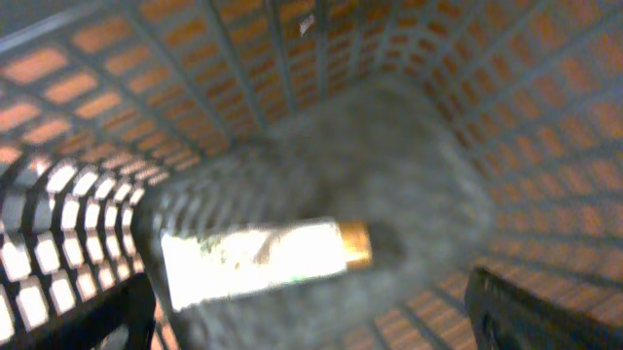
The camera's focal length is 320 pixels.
Find the distance between the basket seen at <419, 107> and the camera. Give it in inches. 14.4 inches
So is pixel <268, 214> further from the camera than 5.5 inches, would you say? Yes
Could you work out the distance between the basket seen at <419, 107> and pixel <338, 221>, in inches? 6.4 inches
